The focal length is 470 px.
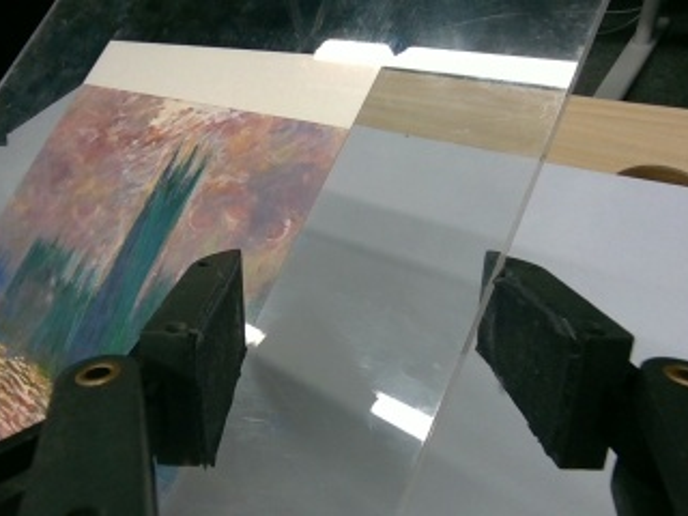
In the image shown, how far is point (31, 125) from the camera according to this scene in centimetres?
21.5

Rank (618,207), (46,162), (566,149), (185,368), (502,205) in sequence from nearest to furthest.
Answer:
(185,368) → (502,205) → (46,162) → (618,207) → (566,149)

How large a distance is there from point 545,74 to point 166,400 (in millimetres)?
109

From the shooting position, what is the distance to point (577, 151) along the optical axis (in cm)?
30.8

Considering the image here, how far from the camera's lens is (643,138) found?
301mm

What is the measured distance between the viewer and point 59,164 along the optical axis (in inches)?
7.95

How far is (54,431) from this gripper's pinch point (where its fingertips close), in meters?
0.071

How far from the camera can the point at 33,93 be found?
0.719 feet

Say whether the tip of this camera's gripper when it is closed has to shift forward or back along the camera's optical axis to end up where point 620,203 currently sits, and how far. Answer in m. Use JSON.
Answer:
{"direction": "forward", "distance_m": 0.132}

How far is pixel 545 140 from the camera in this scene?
105 millimetres

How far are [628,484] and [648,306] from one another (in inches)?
6.52

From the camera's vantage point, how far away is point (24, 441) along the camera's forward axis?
64 millimetres

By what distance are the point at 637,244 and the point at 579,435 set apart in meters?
0.185

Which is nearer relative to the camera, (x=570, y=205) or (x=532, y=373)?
(x=532, y=373)

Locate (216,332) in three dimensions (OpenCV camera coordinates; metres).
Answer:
(-0.022, 0.013, 0.081)

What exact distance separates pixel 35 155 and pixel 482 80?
0.647 ft

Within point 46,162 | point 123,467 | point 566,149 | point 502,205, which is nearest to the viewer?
point 123,467

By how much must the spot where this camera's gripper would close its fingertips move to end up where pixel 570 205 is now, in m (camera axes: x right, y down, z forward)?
(0.115, -0.034, 0.138)

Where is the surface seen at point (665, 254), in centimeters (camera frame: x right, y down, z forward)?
(14.8, -0.1, 22.1)

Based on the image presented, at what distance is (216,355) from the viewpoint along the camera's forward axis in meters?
0.081

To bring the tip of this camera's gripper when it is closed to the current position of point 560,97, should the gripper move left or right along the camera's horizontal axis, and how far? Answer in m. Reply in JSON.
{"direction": "right", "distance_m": 0.045}

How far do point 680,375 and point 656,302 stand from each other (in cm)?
16.1

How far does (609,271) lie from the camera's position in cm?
22.2

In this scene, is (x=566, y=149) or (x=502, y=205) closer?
(x=502, y=205)

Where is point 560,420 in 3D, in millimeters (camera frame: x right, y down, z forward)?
(35, 27, 78)

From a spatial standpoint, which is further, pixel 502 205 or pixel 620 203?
pixel 620 203

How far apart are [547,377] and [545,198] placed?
0.199 meters
